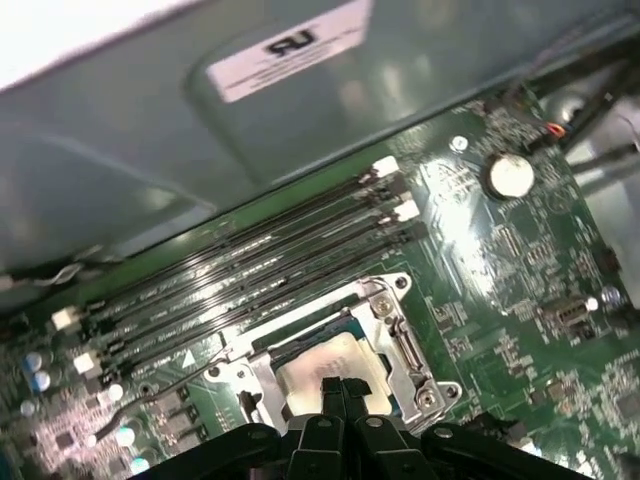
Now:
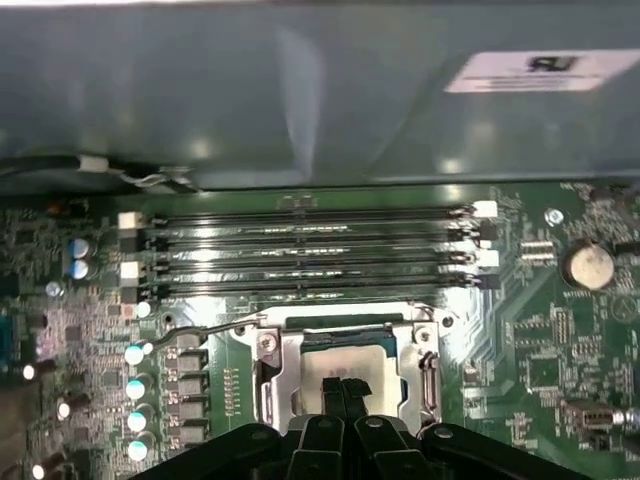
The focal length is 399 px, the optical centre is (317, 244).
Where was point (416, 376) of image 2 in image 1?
[391, 345]
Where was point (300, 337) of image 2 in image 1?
[266, 356]
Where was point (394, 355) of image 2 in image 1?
[363, 335]
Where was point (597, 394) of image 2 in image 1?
[567, 289]
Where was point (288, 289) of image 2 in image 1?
[241, 316]
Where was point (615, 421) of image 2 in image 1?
[589, 308]
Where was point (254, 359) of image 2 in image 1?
[237, 393]
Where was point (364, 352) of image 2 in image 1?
[333, 344]
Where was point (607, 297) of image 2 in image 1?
[539, 196]
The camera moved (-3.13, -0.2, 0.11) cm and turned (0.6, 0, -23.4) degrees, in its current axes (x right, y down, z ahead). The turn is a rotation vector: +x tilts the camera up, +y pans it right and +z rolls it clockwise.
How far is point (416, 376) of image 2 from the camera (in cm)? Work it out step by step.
Match in image 1: (391, 345)
Lens distortion: small
Corrected for the turn = (391, 345) rotated by (-0.6, 0, 23.4) degrees = (344, 371)
Parallax in x = 344 - 416 = -72 px
Pixels from centre = 344 - 317 = 27 px
Depth = (focal length * move right - pixels from centre * move ahead) / parallax = (399 * (-3.13) - 27 * 0.11) / (-72) = (-1248.87 - 2.97) / (-72) = -1251.84 / (-72) = 17.4 cm
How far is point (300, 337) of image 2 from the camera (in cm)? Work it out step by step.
Match in image 1: (266, 356)
Lens distortion: small
Corrected for the turn = (266, 356) rotated by (-0.6, 0, 23.4) degrees = (225, 331)
Parallax in x = 225 - 300 = -75 px
Pixels from centre = 225 - 317 = -92 px
Depth = (focal length * move right - pixels from centre * move ahead) / parallax = (399 * (-3.13) - (-92) * 0.11) / (-75) = (-1248.87 - (-10.12)) / (-75) = -1238.75 / (-75) = 16.5 cm
